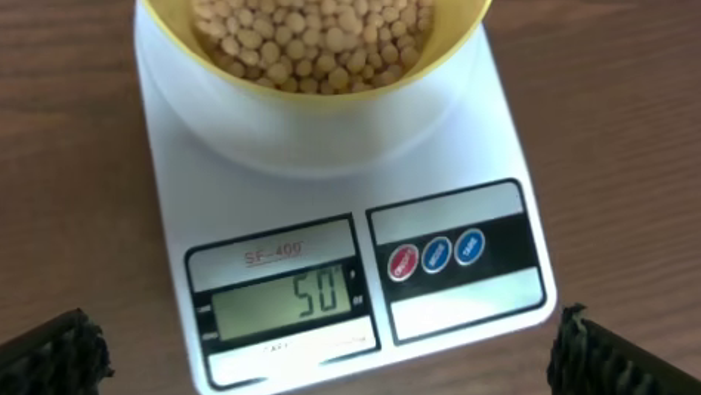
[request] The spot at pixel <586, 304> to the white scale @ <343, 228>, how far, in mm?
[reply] About 119mm
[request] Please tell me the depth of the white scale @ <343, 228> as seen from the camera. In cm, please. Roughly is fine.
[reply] About 19cm
